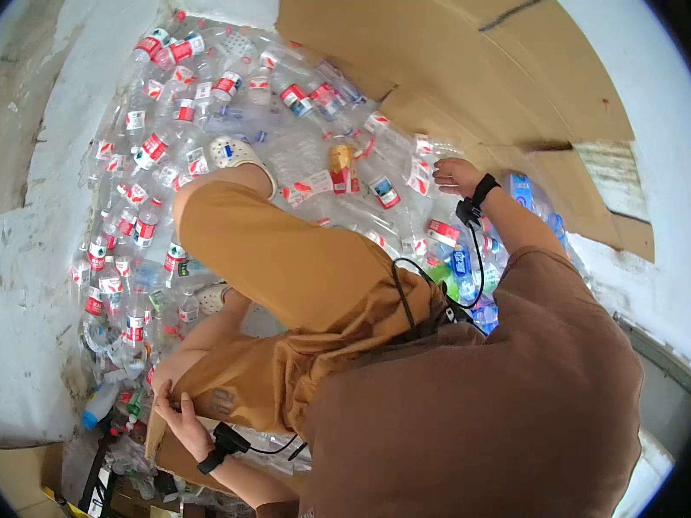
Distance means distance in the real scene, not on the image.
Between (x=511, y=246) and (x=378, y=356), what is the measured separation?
257 millimetres

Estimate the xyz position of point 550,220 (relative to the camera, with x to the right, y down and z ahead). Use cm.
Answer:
(71.1, -12.6, 70.3)

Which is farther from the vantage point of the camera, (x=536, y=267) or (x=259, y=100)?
(x=259, y=100)

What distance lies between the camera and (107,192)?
1.655 ft

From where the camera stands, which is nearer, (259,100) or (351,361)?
(351,361)

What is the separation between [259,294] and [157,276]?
0.570 m

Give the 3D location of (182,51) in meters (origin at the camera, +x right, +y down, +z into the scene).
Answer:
(-0.398, -0.522, 0.413)

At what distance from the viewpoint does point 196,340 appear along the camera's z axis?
1.631 feet

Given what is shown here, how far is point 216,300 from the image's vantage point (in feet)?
2.340

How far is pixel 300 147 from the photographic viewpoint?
0.696m

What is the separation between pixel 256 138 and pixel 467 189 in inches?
21.59

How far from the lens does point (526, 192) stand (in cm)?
68.2

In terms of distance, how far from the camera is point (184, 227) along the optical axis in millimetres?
285

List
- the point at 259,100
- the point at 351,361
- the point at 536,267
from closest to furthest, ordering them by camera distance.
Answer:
the point at 536,267 < the point at 351,361 < the point at 259,100

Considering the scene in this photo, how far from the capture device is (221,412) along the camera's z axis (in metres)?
0.377

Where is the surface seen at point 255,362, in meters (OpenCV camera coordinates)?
(-0.158, 0.186, 0.429)

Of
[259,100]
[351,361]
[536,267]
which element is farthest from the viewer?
[259,100]

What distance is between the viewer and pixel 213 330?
554 mm

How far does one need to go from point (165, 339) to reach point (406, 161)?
979 millimetres

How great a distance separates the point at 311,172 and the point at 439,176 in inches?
14.24

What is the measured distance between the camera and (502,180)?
77.0 cm

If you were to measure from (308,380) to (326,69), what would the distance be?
2.334ft
